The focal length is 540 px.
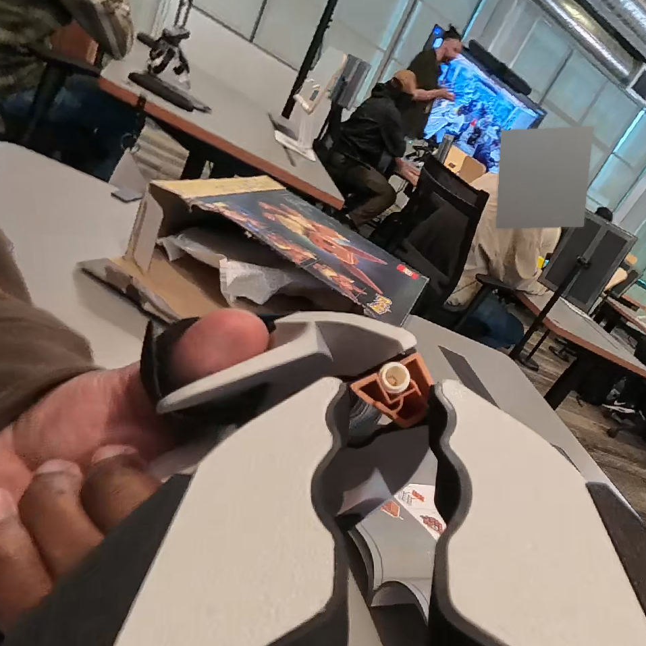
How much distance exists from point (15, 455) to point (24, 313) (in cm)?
8.4

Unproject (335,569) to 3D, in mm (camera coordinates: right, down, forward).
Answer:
(2, 35, 72)

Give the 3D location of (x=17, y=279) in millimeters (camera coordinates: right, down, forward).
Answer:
(-159, -18, 324)

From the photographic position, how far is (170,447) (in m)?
0.190

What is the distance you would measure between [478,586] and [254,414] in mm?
114

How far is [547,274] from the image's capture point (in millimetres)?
2089

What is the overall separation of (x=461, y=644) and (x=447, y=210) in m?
2.473

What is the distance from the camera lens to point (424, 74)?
426.1 cm

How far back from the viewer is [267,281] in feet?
1.894

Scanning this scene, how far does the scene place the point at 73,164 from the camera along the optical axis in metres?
2.047

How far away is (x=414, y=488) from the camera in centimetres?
42.3

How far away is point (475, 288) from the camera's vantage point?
2.545 meters

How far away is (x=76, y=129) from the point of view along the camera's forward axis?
1.962m
